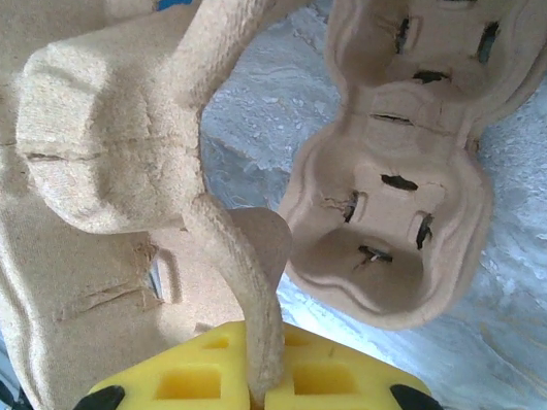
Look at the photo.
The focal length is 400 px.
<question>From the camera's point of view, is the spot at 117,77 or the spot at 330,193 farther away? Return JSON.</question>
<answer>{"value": "spot at 330,193"}</answer>
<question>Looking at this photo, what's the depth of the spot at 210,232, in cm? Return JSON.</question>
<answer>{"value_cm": 6.5}</answer>
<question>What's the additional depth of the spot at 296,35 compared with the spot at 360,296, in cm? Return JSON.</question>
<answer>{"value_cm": 8.6}</answer>
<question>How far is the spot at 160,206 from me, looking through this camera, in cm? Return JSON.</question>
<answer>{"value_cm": 7.6}</answer>
